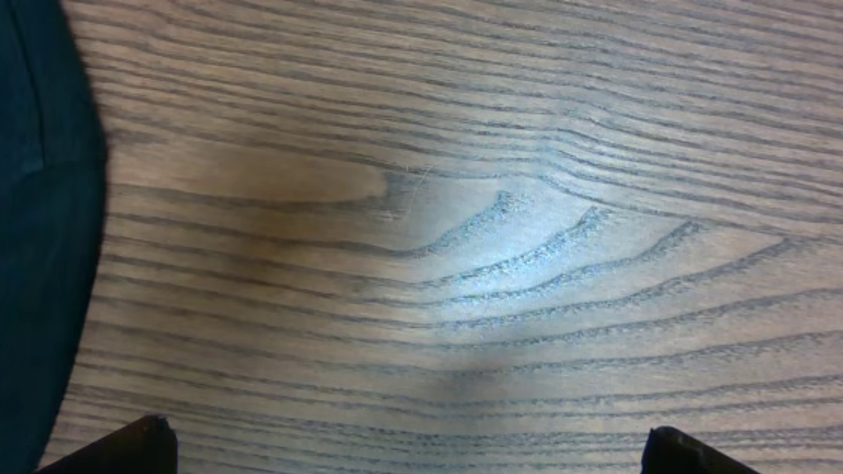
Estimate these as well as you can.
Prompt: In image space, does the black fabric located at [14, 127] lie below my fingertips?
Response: No.

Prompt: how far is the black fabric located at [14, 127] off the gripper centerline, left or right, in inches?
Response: Looks like 4.6 inches to the left.

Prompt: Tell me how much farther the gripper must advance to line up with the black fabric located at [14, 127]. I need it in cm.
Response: It's 7.5 centimeters.

